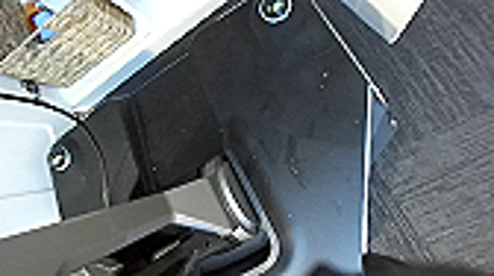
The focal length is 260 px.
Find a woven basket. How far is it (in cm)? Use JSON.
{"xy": [92, 24], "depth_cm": 64.0}
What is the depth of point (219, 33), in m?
0.476
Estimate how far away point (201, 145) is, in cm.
48.7
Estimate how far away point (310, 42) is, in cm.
41.0
